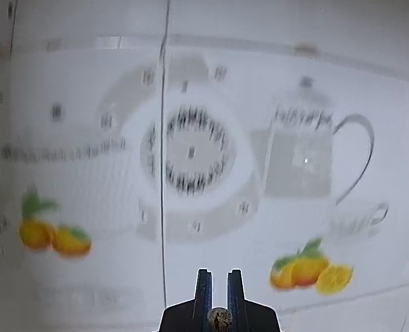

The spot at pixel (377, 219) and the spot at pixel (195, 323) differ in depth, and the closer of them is the spot at pixel (195, 323).
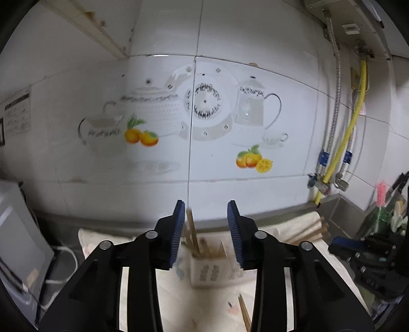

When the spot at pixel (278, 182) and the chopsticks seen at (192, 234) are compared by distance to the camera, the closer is the chopsticks seen at (192, 234).
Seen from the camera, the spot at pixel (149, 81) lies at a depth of 238 millimetres.
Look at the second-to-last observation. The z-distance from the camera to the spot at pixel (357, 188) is 280 millimetres.
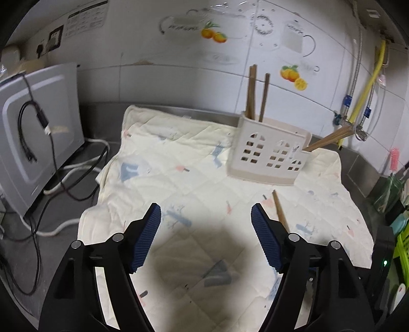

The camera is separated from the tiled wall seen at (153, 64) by 327 millimetres.
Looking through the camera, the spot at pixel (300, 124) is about 430 millimetres away.
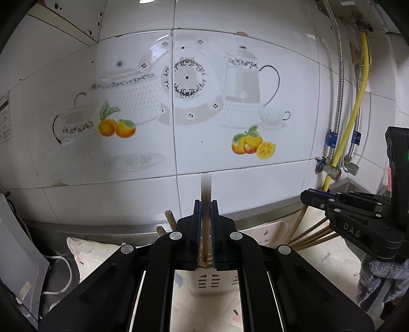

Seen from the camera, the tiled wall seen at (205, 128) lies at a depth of 254 millimetres.
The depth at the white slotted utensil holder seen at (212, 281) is 214 millimetres.
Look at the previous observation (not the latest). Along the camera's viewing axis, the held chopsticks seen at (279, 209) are 298 millimetres out.
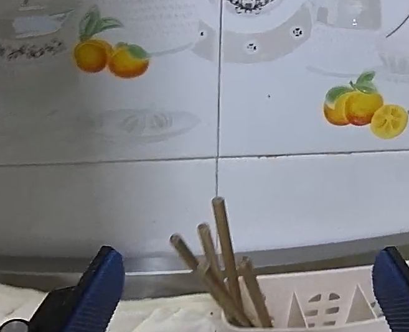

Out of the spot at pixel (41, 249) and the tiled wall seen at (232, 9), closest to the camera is the tiled wall seen at (232, 9).
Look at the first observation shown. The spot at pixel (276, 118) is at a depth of 253 millimetres.
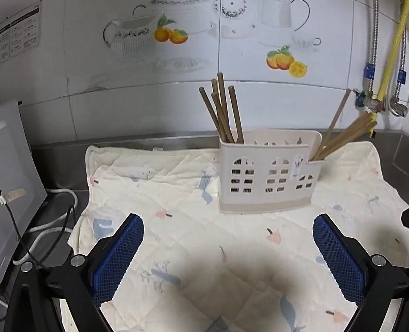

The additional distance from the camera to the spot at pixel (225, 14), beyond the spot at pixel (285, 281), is 74 millimetres.
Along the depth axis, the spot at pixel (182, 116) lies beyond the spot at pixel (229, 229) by 75 millimetres.
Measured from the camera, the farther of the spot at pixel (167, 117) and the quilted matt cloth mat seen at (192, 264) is the spot at pixel (167, 117).
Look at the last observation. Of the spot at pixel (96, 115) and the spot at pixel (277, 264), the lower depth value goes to the spot at pixel (277, 264).
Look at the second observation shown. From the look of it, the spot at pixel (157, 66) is 230 millimetres from the camera.
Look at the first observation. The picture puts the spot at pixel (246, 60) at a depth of 239 millimetres.
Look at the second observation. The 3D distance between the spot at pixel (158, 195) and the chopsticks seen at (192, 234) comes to 149 millimetres.
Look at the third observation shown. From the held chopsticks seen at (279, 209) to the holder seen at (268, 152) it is 124 millimetres.
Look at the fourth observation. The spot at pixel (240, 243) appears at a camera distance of 71 millimetres.
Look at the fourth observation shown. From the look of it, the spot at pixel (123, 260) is 53 millimetres from the camera.
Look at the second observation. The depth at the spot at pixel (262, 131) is 323 millimetres.
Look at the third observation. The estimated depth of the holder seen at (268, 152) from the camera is 323 millimetres.
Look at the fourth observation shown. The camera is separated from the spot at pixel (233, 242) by 73 millimetres.
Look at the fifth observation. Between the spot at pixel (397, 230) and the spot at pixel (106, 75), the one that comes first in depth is the spot at pixel (106, 75).
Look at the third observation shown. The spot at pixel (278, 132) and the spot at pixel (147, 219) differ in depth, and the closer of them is the spot at pixel (147, 219).
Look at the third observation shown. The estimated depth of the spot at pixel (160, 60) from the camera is 323 millimetres.
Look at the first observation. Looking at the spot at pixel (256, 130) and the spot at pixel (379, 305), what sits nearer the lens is the spot at pixel (256, 130).
